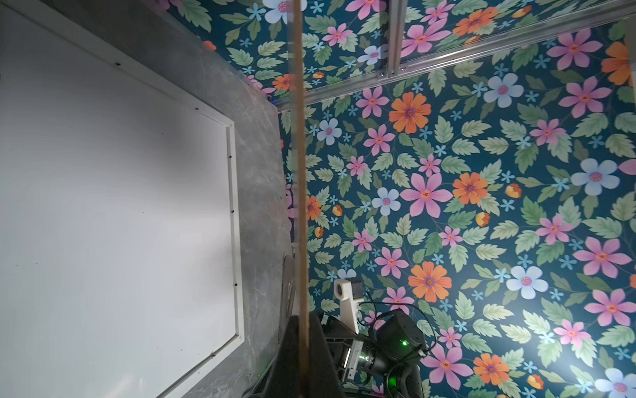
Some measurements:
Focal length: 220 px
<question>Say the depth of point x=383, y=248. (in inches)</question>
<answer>Approximately 29.6 inches.</answer>
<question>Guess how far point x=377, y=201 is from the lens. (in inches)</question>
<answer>Approximately 29.5 inches.</answer>
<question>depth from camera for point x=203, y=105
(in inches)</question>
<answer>Approximately 16.5 inches.</answer>
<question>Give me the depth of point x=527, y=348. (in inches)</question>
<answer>Approximately 24.8 inches.</answer>
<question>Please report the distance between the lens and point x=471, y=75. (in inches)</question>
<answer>Approximately 25.5 inches.</answer>
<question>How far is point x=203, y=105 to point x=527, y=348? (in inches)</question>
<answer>Approximately 40.1 inches.</answer>
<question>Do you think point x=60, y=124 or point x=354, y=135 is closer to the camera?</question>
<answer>Point x=60, y=124.</answer>
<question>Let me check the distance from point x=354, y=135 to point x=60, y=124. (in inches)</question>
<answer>Approximately 27.3 inches.</answer>
